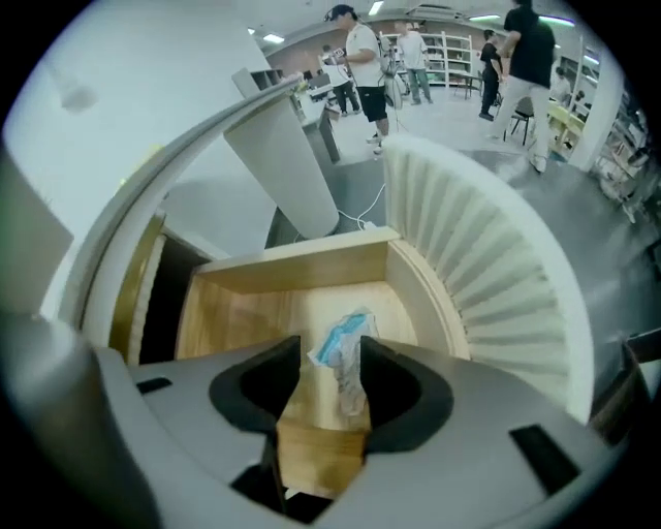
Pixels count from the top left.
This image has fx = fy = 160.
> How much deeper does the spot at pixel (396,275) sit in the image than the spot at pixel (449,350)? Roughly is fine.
~3 inches
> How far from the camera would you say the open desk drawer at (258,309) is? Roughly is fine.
~9 inches
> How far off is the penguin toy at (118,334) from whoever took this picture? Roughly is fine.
not in the image
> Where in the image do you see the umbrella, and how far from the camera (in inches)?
not in this picture
